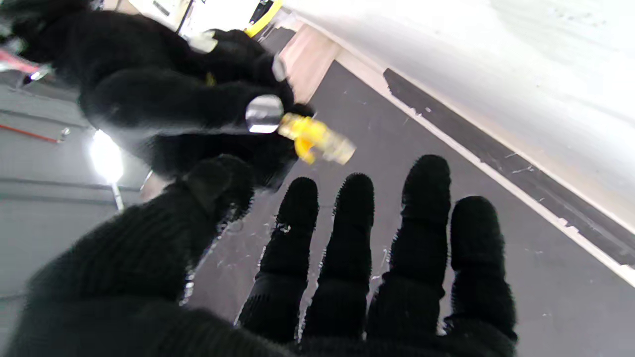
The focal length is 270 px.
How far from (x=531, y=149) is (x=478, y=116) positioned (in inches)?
4.07

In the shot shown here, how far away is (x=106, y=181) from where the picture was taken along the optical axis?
8.771 ft

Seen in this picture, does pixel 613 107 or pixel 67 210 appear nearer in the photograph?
pixel 613 107

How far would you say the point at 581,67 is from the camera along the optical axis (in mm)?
203

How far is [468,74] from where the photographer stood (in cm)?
36.1

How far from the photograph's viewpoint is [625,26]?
147 mm

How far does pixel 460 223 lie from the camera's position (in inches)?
4.16

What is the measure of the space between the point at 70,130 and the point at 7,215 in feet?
3.714

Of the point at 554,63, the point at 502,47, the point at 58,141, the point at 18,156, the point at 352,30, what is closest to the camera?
the point at 554,63

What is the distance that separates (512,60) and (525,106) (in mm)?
106

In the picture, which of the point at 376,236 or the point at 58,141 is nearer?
the point at 376,236

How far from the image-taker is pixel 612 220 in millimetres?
424

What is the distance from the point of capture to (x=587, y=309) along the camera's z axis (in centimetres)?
43.1

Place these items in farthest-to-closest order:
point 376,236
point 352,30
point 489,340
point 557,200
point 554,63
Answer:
point 376,236 → point 352,30 → point 557,200 → point 554,63 → point 489,340

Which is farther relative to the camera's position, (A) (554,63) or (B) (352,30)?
(B) (352,30)

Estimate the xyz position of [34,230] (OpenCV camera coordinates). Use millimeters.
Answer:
(-2112, 370, 1992)

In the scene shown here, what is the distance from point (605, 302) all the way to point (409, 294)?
1.827 ft

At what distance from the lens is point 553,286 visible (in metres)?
0.457

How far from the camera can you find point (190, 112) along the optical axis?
0.115 metres

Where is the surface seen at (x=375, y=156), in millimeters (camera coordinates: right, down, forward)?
(147, -61, 677)

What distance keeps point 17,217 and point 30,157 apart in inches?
25.26

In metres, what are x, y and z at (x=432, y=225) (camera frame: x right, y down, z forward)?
(0.046, 0.018, 0.107)
